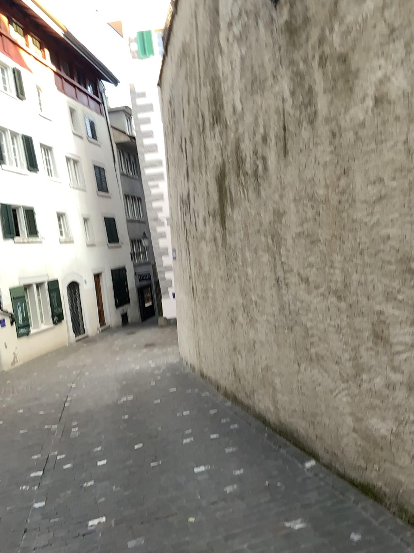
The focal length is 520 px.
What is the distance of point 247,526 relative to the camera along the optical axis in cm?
300

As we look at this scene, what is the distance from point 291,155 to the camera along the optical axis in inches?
146

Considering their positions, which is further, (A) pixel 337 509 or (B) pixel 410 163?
(A) pixel 337 509

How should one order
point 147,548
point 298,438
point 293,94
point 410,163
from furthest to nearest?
point 298,438
point 293,94
point 147,548
point 410,163

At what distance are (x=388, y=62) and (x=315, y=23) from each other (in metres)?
0.96

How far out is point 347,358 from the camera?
318 cm

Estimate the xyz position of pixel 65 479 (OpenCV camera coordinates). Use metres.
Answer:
(-1.25, 1.78, 4.59)

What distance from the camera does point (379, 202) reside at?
253 centimetres

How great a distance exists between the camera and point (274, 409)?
190 inches

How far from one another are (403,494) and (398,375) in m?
0.62

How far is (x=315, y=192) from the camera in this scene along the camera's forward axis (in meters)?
3.32

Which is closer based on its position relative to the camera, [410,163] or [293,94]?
[410,163]

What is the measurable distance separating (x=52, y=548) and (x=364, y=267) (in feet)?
8.40

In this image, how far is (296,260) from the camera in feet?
12.8

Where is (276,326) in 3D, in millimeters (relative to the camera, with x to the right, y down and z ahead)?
(612, 436, 4541)

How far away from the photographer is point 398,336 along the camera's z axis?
2.55 m

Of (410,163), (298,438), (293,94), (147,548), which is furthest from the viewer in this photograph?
(298,438)

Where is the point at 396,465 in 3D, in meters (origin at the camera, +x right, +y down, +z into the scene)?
(0.99, 0.98, 2.72)

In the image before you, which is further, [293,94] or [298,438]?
[298,438]

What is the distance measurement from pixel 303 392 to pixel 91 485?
1.91 meters

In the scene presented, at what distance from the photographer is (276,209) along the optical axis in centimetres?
424

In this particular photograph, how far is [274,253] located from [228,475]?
1817 millimetres

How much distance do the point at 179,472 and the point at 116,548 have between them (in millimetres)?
1136
